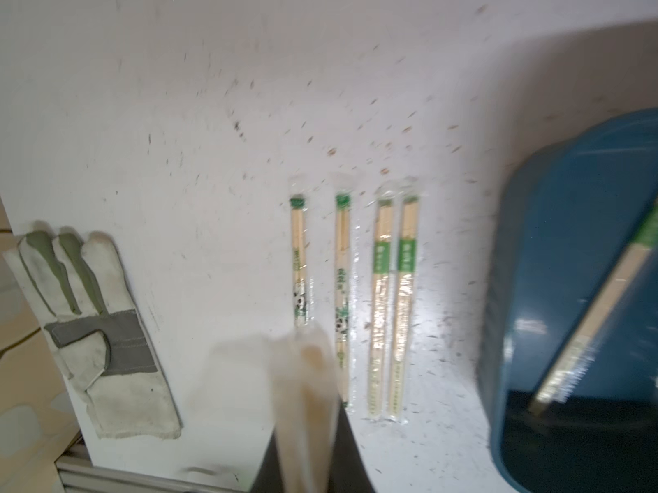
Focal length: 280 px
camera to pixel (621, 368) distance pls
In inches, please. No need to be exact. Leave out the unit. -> 9
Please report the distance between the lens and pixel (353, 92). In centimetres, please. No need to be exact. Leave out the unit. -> 21
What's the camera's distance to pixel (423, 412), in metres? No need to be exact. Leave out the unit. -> 0.28
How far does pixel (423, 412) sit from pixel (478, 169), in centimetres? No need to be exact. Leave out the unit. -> 22
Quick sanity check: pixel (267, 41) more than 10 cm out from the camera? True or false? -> true
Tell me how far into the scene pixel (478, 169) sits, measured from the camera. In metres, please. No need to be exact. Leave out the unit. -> 0.21
